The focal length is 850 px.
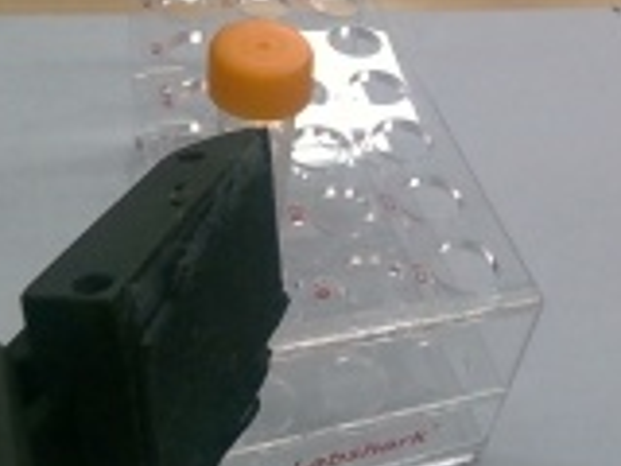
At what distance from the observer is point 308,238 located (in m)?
0.208

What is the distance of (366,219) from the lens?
0.703 feet

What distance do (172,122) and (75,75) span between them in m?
0.137

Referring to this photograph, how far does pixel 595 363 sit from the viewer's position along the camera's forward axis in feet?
0.896

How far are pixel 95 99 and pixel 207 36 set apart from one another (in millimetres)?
100

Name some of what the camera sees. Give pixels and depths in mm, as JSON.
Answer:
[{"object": "rack", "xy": [343, 285], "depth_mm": 199}]

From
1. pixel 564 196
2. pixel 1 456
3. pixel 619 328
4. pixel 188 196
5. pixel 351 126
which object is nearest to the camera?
pixel 1 456

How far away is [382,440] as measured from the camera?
0.226 m

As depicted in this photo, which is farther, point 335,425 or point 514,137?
point 514,137

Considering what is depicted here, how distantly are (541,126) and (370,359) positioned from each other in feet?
0.630

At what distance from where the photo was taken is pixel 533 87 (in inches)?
15.07

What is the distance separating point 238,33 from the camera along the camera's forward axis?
17.4cm

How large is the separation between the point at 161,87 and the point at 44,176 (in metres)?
0.083

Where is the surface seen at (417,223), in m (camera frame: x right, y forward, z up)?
(0.028, 0.215, 0.002)

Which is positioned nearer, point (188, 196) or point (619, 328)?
point (188, 196)

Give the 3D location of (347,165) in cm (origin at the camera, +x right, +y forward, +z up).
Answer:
(1.0, 22.8, 1.8)

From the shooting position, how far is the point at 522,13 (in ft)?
1.408

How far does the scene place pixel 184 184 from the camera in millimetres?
86
